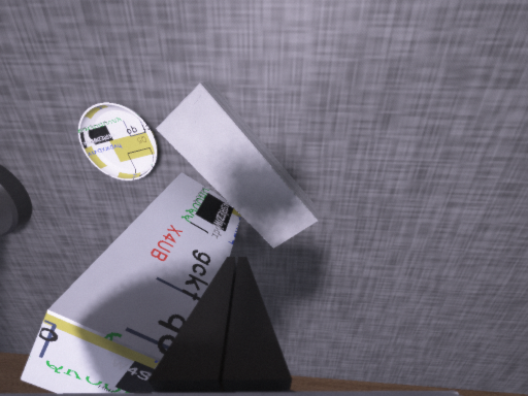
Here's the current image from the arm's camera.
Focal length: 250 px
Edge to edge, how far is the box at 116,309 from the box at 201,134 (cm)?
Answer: 1.0
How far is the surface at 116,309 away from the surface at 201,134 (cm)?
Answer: 13.0
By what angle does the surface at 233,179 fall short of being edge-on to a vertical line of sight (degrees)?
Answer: 90
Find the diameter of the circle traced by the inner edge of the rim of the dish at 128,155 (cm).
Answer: 6.7
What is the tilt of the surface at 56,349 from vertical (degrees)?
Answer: 90
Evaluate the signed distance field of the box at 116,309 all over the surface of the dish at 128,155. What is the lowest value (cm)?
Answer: 2.3
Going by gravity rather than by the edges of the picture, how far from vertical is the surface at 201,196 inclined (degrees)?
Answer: 0
